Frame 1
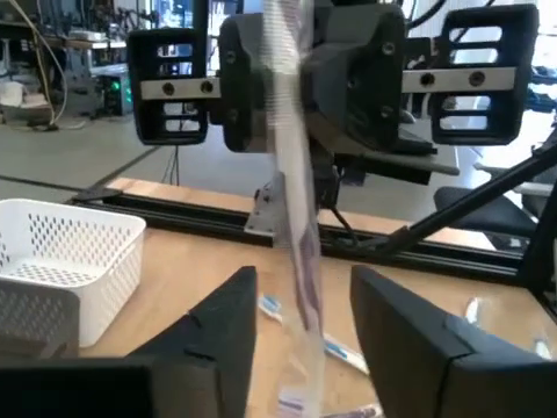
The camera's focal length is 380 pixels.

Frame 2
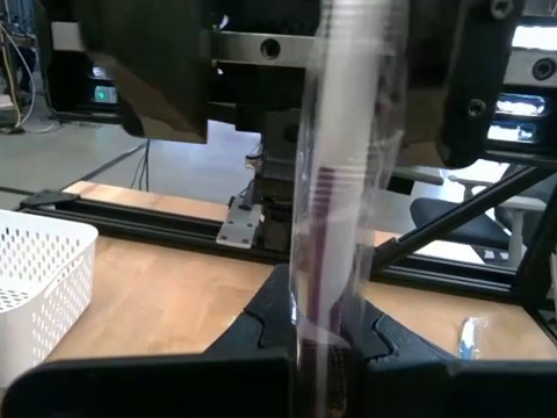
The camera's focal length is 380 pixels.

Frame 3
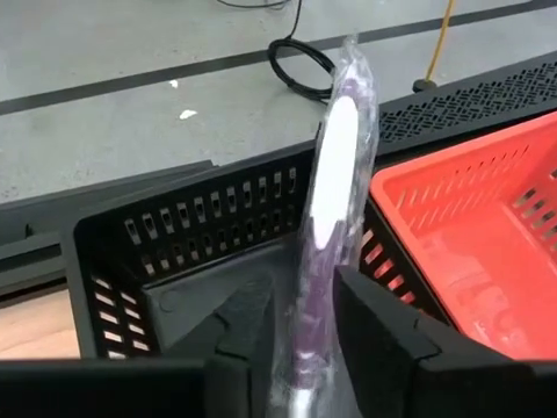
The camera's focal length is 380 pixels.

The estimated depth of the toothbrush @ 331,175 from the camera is 14 centimeters.
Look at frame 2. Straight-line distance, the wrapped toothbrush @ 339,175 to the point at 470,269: 58 centimeters.
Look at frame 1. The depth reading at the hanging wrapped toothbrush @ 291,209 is 12 centimeters.
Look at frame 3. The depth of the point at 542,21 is 182 centimeters.
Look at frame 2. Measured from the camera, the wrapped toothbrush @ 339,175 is 6 centimeters away.
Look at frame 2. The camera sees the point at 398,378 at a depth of 5 centimeters.
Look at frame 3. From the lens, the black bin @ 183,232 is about 15 centimeters away.
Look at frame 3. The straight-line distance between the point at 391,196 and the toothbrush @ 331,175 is 3 centimeters.
